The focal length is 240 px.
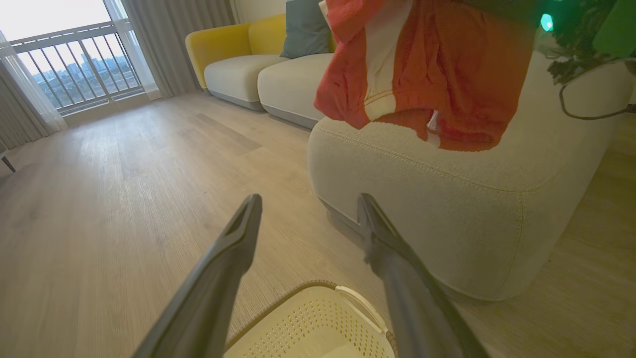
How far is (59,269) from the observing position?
81.6 cm

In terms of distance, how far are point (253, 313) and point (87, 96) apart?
11.813ft

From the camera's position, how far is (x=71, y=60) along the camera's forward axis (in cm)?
261.2

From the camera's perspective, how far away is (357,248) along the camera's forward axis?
2.347ft

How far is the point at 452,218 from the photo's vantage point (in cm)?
39.8

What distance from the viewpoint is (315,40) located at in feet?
5.72

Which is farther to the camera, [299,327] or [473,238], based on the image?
[299,327]

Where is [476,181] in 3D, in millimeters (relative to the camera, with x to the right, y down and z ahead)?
(248, 15, 374)

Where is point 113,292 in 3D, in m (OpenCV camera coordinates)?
(-0.605, 0.361, 0.708)

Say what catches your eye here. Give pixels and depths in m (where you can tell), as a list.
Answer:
- seat (446, 208): 0.402 m
- jersey (437, 74)
- basket (318, 323): 0.512 m

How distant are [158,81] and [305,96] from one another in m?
2.72

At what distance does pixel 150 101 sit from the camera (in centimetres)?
316.4

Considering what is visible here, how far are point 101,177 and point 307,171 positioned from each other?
125.8cm

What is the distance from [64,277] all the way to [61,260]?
0.395ft

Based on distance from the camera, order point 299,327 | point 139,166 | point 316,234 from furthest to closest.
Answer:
point 139,166, point 316,234, point 299,327

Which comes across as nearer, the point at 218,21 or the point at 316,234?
the point at 316,234

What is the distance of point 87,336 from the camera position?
0.60m

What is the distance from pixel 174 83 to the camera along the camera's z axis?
10.514 feet
